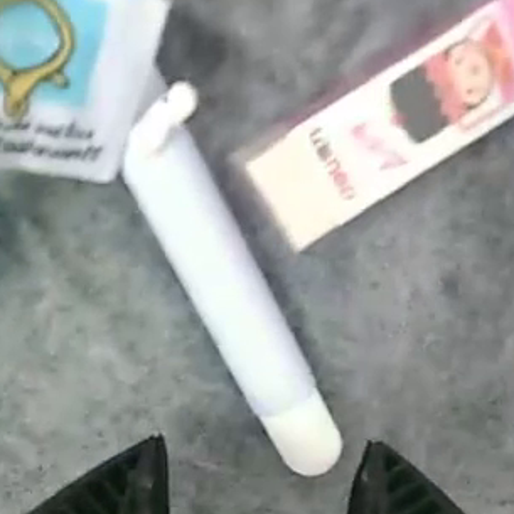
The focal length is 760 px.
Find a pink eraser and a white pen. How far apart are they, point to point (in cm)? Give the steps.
Pink eraser: at (439, 91), depth ~ 11.2 cm
White pen: at (228, 280), depth ~ 12.4 cm
Offset across the image ~ 4.1 cm
Depth offset = 12.4 - 11.2 = 1.2 cm
Straight-line distance = sqrt(offset across the image**2 + depth offset**2) = sqrt(4.1**2 + 1.2**2) = 4.3 cm
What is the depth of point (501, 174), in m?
0.14
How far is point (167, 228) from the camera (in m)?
0.12
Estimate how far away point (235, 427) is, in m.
0.14
